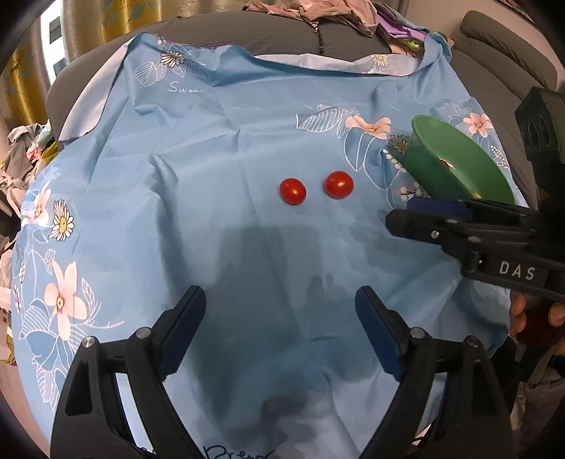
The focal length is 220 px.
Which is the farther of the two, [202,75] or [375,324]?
[202,75]

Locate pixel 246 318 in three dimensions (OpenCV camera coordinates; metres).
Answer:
(-0.029, 0.070, 0.162)

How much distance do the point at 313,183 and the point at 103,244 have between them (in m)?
0.251

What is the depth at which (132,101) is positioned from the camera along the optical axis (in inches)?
11.72

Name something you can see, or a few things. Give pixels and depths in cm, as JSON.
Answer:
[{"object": "cloth", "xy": [198, 148], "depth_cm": 23.7}, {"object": "green bowl", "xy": [455, 155], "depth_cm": 28.2}]

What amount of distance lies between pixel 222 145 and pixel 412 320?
10.76 inches

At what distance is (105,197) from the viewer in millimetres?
185

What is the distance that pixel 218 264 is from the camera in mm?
185

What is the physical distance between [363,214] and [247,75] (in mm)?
436

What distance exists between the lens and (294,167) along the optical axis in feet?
0.850

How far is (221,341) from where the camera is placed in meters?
0.148

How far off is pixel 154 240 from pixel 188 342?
11.0 centimetres

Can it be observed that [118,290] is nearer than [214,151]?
Yes

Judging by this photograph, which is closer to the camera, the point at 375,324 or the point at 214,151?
the point at 375,324

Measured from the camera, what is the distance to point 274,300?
0.567 ft

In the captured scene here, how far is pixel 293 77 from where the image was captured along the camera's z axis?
17.88 inches

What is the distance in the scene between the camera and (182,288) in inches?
6.08

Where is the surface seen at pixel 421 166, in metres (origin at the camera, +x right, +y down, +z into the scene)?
(0.165, -0.077, 0.212)
